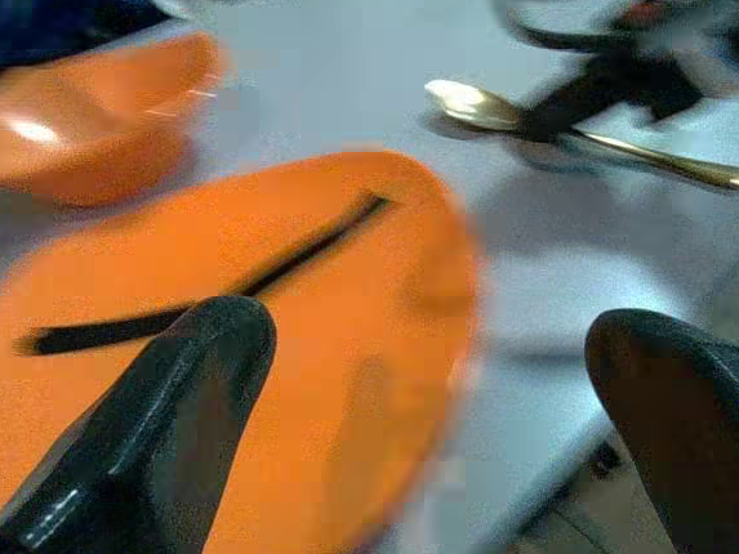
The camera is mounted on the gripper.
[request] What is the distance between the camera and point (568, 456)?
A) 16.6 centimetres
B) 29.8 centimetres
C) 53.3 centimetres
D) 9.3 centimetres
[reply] A
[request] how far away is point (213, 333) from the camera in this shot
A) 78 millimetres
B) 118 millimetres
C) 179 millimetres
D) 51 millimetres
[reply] A
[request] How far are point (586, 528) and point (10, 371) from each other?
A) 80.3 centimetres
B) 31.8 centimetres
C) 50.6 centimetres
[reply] A
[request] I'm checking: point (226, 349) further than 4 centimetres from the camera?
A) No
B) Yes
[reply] B
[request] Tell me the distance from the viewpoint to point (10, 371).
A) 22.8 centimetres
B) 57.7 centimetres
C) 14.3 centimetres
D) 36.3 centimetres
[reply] A
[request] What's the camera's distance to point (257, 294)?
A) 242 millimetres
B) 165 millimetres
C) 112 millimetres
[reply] A
